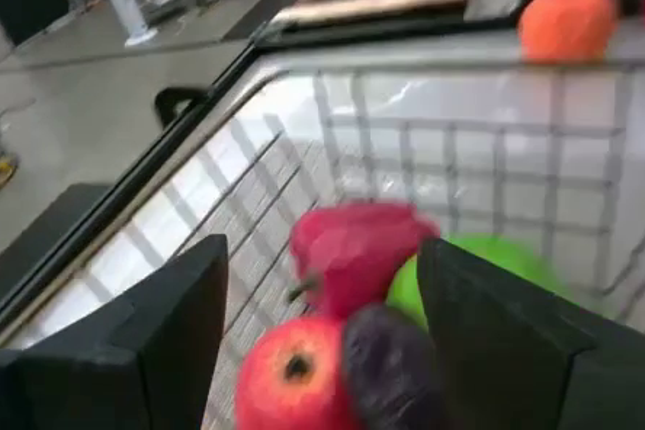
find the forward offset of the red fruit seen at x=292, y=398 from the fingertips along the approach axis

4.7 centimeters.

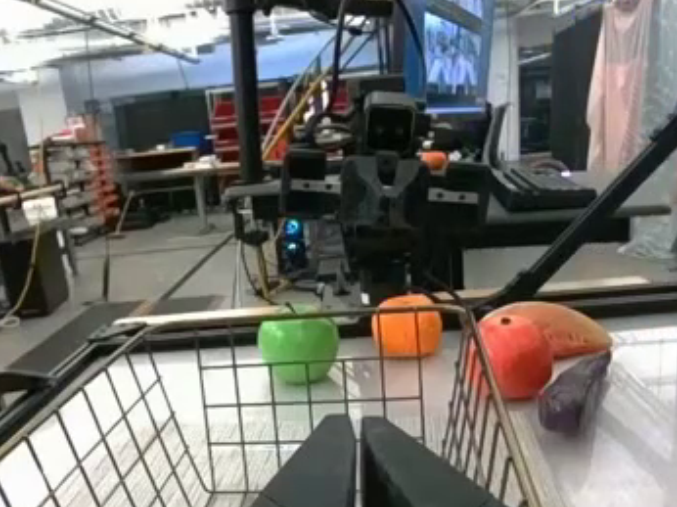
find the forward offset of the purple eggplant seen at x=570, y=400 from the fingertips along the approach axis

33.0 centimeters.

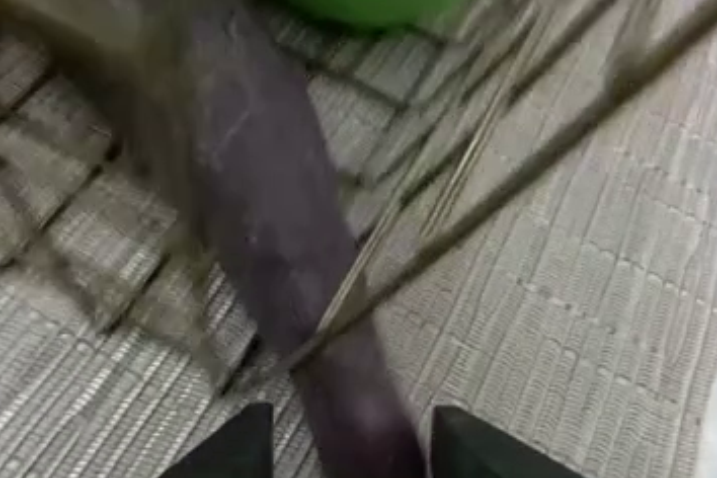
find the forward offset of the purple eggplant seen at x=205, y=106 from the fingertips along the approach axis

2.8 centimeters.

